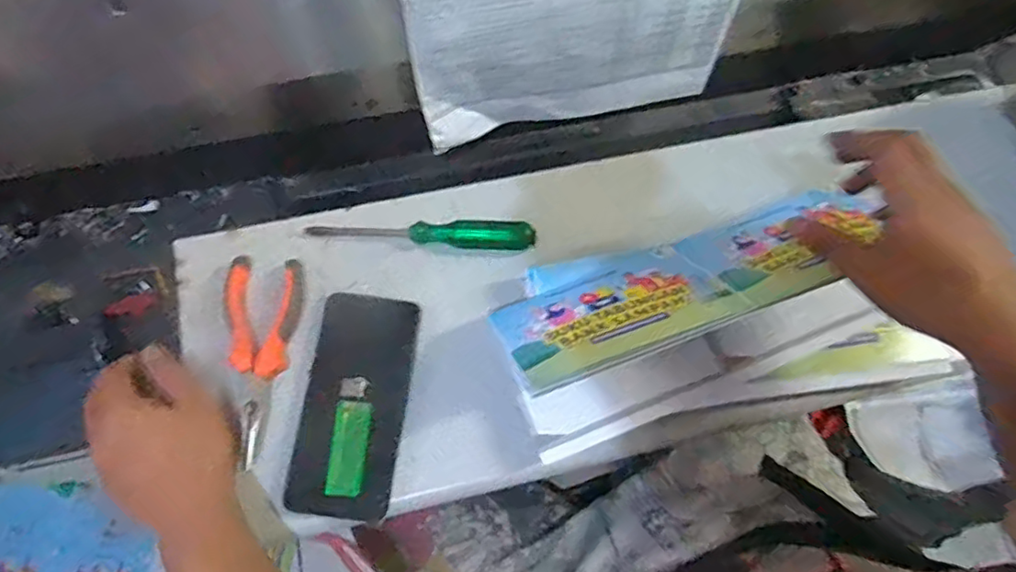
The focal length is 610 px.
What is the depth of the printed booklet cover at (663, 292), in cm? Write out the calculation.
Opposite edges: (505, 351), (880, 208)
Actual span across the line of sight ≈ 28.7 cm
Span in the image = √((880 − 505)² + (351 − 208)²) = 401 px
Distance from the camera = focal length × actual span ÷ span in the image = 610 × 28.7 ÷ 401 = 43.7 cm
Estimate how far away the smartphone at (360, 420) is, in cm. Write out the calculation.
Opposite edges: (373, 296), (332, 517)
Actual span across the line of sight ≈ 16.9 cm
Span in the image = √((373 − 332)² + (517 − 296)²) = 225 px
Distance from the camera = focal length × actual span ÷ span in the image = 610 × 16.9 ÷ 225 = 45.8 cm
